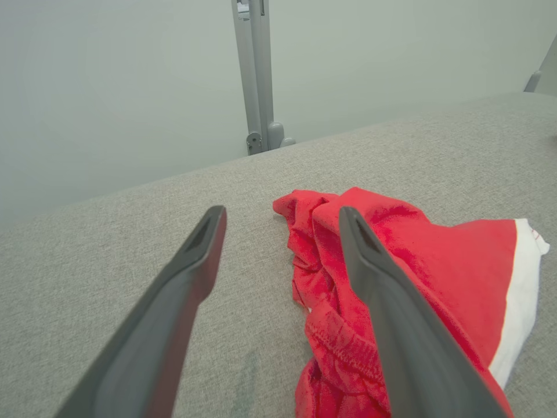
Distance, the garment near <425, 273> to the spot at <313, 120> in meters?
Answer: approximately 0.553 meters
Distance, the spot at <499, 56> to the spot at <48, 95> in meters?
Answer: approximately 1.023 meters
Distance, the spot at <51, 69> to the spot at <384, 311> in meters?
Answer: approximately 0.545 meters
